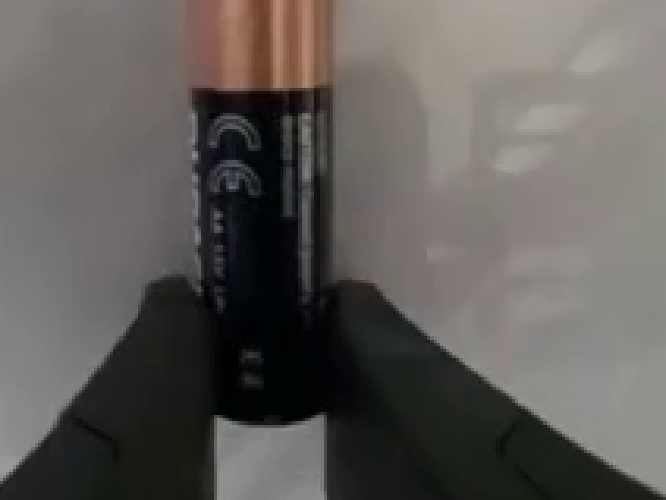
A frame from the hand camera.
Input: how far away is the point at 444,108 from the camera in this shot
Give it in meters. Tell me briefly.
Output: It's roughly 0.097 m from the lens.
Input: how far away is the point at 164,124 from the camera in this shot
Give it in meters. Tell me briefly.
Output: It's roughly 0.093 m from the lens.
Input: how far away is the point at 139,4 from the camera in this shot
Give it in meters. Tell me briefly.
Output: It's roughly 0.089 m from the lens.
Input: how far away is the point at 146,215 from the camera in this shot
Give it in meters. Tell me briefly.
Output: It's roughly 0.095 m from the lens.
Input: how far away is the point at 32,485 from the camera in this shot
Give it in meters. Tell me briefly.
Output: It's roughly 0.064 m from the lens.
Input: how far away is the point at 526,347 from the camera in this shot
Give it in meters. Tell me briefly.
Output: It's roughly 0.106 m from the lens.
